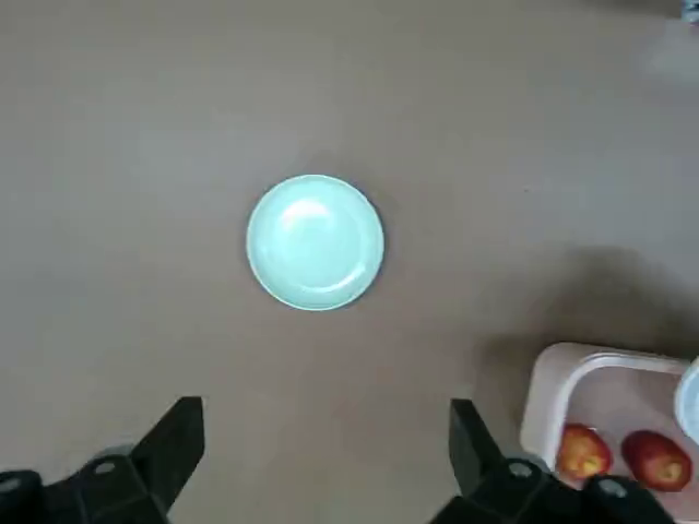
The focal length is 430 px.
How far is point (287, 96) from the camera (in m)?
0.628
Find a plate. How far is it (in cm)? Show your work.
Location: (314, 228)
Edge pixels: (247, 242), (383, 242)
Size in the image = 383 - 247 = 136 px
Real size: about 20.4 cm
Distance = focal length * real size / size in the image = 430 * 20.4 / 136 = 64.5 cm
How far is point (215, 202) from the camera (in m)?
0.649
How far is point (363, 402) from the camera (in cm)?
67.2
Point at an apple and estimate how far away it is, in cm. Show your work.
Location: (583, 452)
Edge pixels: (580, 479), (591, 429)
Size in the image = sqrt((591 - 580)^2 + (479 - 429)^2) = 51 px
Real size: about 7.3 cm
Distance = focal length * real size / size in the image = 430 * 7.3 / 51 = 61.5 cm
